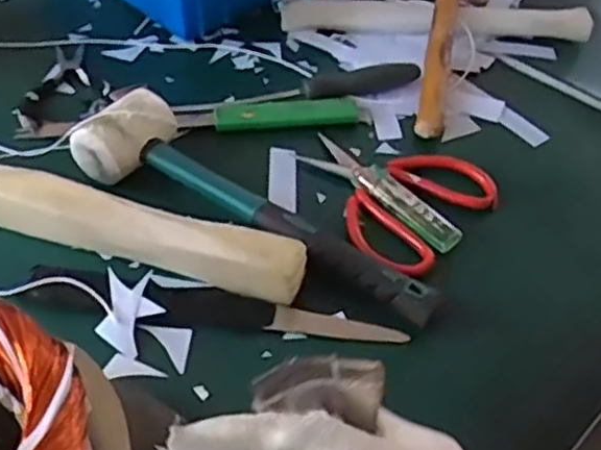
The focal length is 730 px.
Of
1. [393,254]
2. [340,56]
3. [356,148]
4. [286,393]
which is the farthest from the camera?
[340,56]

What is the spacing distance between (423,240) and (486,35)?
0.264 metres

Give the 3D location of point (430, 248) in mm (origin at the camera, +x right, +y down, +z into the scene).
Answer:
(91, 16, 505)

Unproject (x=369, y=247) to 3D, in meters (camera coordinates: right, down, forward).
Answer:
(0.048, 0.016, 0.501)

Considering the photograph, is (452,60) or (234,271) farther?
(452,60)

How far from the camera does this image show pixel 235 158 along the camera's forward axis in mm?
573

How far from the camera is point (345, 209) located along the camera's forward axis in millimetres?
526

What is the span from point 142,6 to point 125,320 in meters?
0.356

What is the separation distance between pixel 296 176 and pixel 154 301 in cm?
15.5

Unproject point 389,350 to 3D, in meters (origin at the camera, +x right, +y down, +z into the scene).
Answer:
(0.057, 0.081, 0.466)

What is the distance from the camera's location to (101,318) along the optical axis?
1.469ft

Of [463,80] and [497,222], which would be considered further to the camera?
[463,80]

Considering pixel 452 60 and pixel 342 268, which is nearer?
pixel 342 268

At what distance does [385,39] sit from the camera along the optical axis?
0.675 meters

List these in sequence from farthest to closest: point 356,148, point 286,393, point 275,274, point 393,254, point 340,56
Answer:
1. point 340,56
2. point 356,148
3. point 393,254
4. point 275,274
5. point 286,393

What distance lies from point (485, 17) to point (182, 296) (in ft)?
1.364

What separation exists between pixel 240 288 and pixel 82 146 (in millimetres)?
157

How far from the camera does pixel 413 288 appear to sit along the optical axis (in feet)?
1.510

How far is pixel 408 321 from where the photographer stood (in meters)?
0.460

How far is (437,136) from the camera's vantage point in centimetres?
57.3

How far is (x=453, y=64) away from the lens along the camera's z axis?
64.0 cm

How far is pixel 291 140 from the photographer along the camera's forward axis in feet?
1.900

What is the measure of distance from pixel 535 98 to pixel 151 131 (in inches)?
12.82
